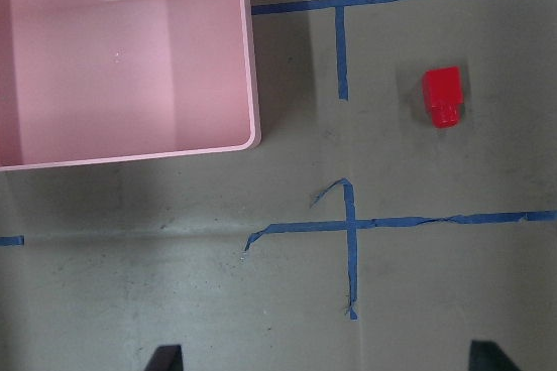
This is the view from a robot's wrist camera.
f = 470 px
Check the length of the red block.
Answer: 5.8 centimetres
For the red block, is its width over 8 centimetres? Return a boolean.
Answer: false
